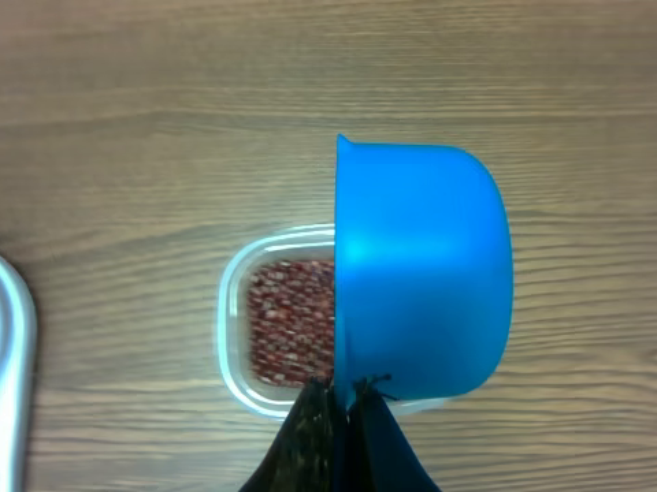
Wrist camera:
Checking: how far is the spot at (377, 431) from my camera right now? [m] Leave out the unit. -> 0.069
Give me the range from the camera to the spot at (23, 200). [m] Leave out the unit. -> 0.365
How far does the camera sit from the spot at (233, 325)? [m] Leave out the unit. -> 0.278
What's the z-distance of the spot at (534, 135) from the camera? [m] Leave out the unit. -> 0.370
